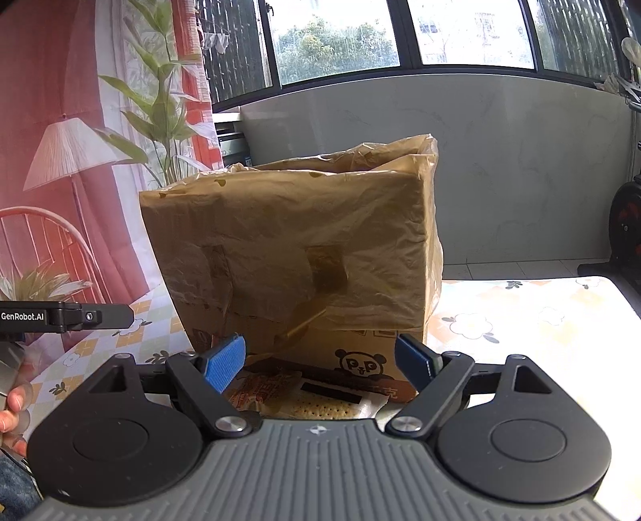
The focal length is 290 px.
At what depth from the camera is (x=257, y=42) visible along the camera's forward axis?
4.489ft

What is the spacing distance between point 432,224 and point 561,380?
0.762 feet

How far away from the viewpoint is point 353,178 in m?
0.180

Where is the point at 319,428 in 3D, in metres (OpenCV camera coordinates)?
(0.000, 0.035, 0.057)

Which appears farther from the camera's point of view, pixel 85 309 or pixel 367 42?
pixel 367 42

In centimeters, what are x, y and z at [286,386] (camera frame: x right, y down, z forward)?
(-3.1, 12.0, 27.6)

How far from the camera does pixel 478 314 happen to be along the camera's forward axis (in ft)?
1.177

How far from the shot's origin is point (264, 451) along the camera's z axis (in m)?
0.049

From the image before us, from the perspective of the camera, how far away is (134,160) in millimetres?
581

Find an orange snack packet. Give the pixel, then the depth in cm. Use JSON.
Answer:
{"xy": [261, 391], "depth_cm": 27.7}

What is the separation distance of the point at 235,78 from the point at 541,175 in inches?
70.85

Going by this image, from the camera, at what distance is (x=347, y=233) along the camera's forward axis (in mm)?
200

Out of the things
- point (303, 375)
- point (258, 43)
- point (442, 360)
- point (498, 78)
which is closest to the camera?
point (442, 360)

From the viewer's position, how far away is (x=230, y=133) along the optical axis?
52.12 inches

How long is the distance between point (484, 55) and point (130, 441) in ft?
5.869

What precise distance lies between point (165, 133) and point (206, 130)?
163 mm

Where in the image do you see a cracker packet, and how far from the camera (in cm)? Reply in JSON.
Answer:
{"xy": [325, 405], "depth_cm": 25.1}

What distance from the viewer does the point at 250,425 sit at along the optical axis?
2.24 inches

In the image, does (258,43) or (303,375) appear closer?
(303,375)
